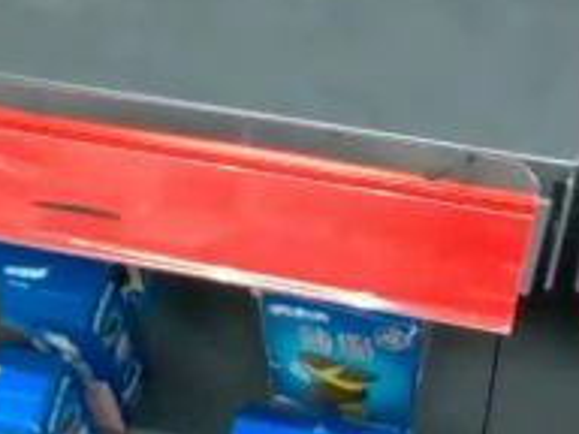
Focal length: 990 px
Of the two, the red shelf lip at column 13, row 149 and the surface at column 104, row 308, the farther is the surface at column 104, row 308.
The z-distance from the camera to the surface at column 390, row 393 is 56.6 cm.
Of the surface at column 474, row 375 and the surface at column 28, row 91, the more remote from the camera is the surface at column 474, row 375.
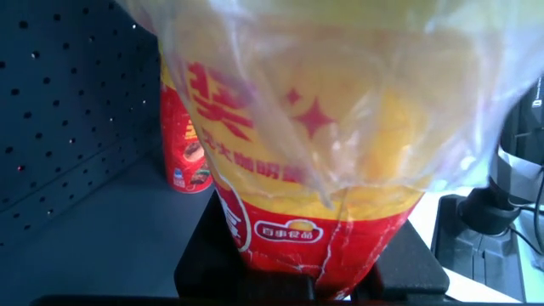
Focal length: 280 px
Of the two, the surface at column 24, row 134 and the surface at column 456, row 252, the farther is the surface at column 456, row 252.
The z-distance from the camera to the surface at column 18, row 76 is 23.5 cm.
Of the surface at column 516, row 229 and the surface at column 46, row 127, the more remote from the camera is the surface at column 516, row 229.
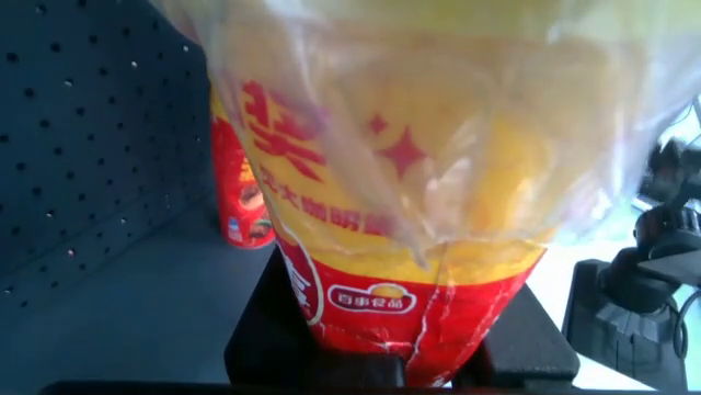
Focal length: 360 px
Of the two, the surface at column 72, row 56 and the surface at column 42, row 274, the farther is the surface at column 42, row 274.
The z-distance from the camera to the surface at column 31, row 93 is 25.3 cm.
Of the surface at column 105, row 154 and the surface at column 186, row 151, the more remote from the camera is the surface at column 186, row 151.
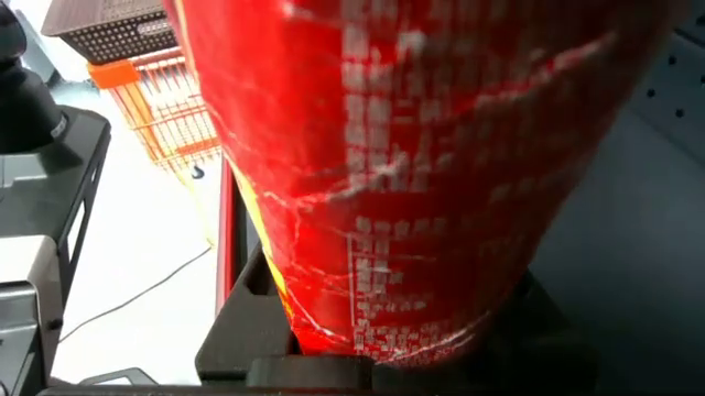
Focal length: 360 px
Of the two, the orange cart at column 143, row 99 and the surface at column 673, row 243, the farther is the orange cart at column 143, row 99.
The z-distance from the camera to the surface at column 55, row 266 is 34.0 cm.
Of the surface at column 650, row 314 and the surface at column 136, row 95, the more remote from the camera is the surface at column 136, row 95.
